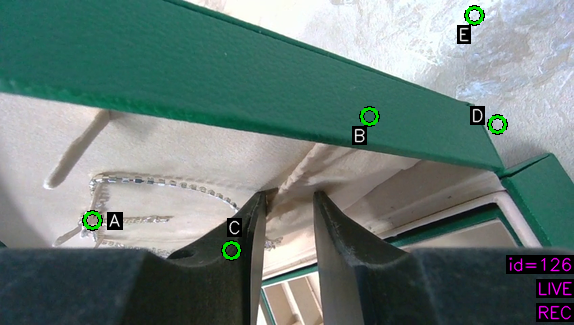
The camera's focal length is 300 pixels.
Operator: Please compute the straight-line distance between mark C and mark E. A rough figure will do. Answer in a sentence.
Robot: The 3D distance between mark C and mark E comes to 7 inches.
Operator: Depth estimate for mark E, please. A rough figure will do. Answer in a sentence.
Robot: From the look of it, mark E is 6 inches from the camera.
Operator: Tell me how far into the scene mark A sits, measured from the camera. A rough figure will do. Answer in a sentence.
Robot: The distance from the camera to mark A is 5 inches.
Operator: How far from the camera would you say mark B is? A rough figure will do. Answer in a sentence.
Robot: From the lens, mark B is about 3 inches away.
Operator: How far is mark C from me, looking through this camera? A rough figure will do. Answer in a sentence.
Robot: From the lens, mark C is about 3 inches away.
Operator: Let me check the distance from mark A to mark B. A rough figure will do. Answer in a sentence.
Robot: The distance of mark A from mark B is about 5 inches.
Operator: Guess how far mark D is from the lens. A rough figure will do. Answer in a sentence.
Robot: Measured from the camera, mark D is 6 inches away.
